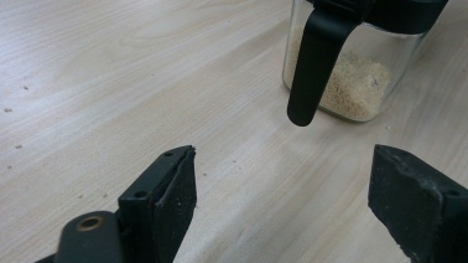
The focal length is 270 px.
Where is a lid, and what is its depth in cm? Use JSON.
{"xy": [404, 14], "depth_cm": 11.5}
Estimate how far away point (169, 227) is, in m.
0.075
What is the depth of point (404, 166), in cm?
8.0
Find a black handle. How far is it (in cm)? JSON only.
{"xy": [342, 9], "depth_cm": 11.2}
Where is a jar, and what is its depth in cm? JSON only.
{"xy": [343, 78], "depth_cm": 15.3}
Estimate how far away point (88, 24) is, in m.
0.227
